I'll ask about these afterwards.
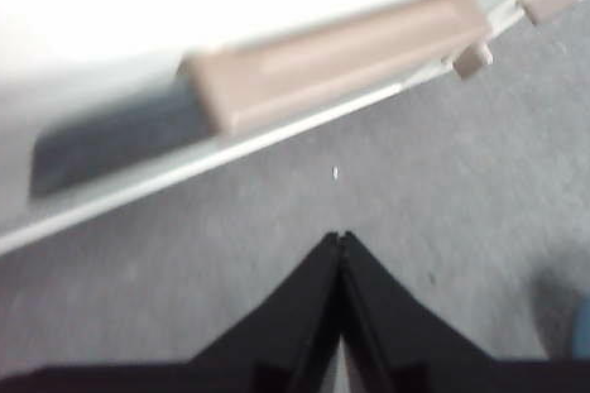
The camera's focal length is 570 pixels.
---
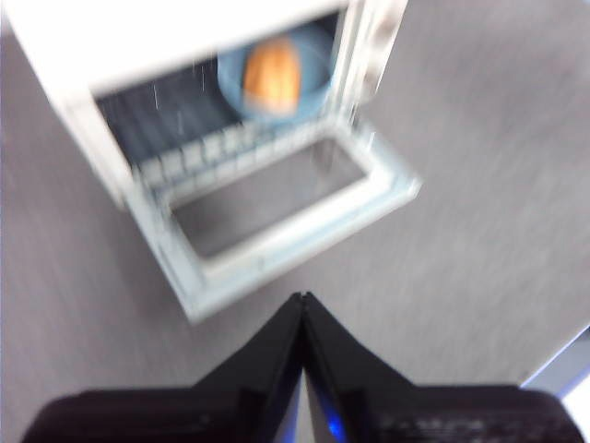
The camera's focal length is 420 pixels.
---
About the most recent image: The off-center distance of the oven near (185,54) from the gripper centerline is 4 in to the left.
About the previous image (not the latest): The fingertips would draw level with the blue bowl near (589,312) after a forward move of 9 in.
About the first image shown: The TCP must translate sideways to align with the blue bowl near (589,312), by 7 in to the right.
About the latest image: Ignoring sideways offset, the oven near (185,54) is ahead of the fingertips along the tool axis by 10 in.
